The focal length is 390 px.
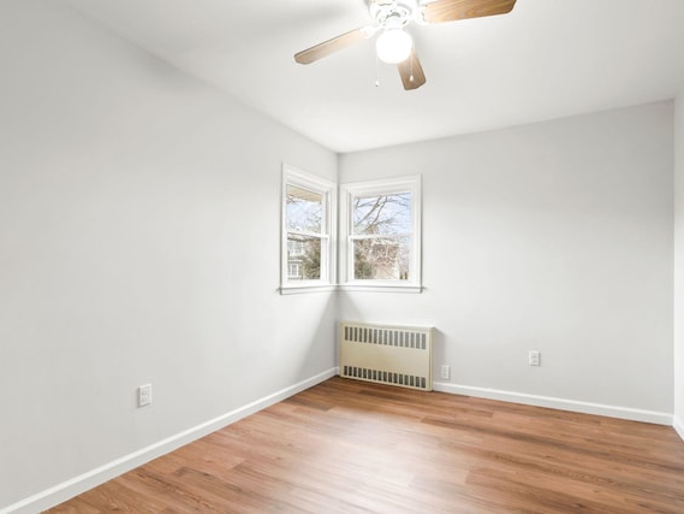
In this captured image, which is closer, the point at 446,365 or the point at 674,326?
the point at 674,326

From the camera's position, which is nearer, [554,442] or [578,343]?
[554,442]

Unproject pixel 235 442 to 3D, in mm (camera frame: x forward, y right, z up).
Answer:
(2685, -717, -1246)

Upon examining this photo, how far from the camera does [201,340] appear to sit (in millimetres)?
2796

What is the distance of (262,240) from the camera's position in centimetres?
336

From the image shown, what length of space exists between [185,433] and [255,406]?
0.65 metres

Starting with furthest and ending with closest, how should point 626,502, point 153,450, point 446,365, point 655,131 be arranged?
1. point 446,365
2. point 655,131
3. point 153,450
4. point 626,502

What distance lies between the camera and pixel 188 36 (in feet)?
7.48

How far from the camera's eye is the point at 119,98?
7.54 ft

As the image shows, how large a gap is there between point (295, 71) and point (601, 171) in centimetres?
254

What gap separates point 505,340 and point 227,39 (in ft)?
10.3

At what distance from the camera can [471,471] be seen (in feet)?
7.42

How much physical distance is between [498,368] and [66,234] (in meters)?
3.35

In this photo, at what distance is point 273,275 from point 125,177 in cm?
146

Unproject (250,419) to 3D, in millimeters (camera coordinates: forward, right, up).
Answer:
(3081, -704, -1256)

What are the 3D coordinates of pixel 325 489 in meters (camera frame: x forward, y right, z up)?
(2.10, -0.09, -1.24)

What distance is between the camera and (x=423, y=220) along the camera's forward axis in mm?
3914

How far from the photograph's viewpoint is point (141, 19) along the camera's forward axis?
2.15 meters

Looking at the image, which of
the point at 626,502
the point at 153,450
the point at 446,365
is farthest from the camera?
the point at 446,365

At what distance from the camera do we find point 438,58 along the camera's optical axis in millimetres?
2412

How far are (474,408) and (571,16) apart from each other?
2835 millimetres

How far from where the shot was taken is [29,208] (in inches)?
75.7

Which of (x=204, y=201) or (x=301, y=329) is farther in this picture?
(x=301, y=329)
